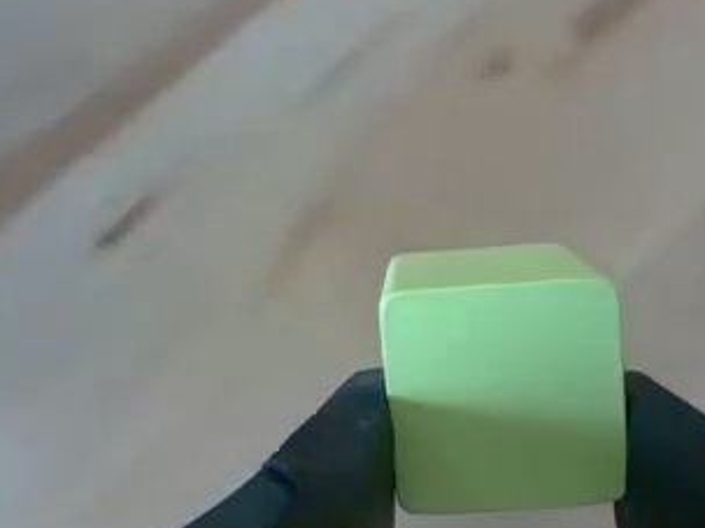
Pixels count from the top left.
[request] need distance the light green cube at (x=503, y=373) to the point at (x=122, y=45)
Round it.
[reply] ~8cm
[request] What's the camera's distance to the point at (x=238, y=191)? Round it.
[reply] ~13cm
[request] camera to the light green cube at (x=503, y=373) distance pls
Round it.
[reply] ~9cm
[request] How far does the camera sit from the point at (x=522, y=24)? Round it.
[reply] ~14cm
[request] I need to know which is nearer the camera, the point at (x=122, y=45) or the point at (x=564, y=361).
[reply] the point at (x=564, y=361)
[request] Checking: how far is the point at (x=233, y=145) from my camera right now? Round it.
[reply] ~13cm
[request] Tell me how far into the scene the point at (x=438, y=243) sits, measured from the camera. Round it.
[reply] ~14cm
